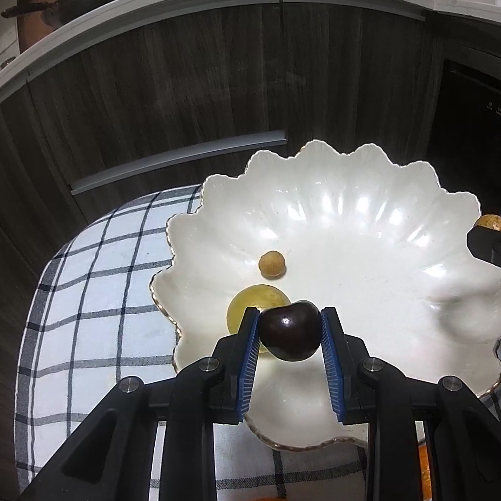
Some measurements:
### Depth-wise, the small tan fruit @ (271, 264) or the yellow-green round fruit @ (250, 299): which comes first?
Looks like the yellow-green round fruit.

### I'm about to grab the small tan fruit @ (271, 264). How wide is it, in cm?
roughly 2.4 cm

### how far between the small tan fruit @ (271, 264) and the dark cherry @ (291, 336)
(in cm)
12.2 cm

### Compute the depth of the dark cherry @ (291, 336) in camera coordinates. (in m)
0.108 m from the camera.

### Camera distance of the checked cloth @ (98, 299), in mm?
223 mm.

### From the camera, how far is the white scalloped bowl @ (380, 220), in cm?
Looks like 27.4 cm.

